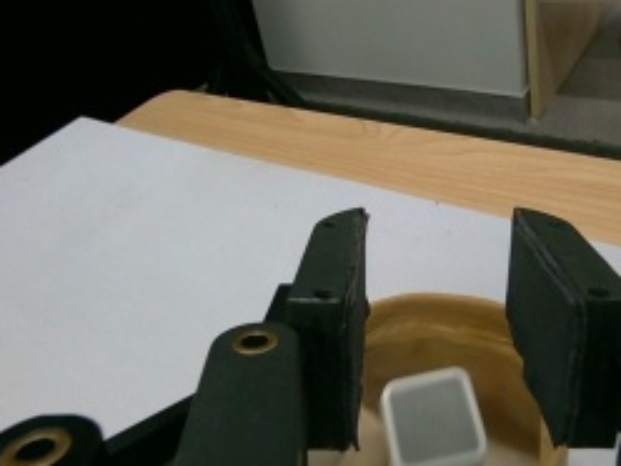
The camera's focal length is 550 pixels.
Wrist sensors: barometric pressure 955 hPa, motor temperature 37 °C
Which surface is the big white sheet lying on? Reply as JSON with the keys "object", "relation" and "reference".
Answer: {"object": "white sheet", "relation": "on", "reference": "wooden table"}
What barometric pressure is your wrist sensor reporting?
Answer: 955 hPa
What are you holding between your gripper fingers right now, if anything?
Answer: Nothing, as far as can be seen.
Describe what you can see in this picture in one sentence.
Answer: Two dark gripper fingers are open above a yellowish-brown round container with a white-edged, grey-faced squarish object in it, on a white sheet covering a wooden table.
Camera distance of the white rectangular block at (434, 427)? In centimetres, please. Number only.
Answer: 9.5
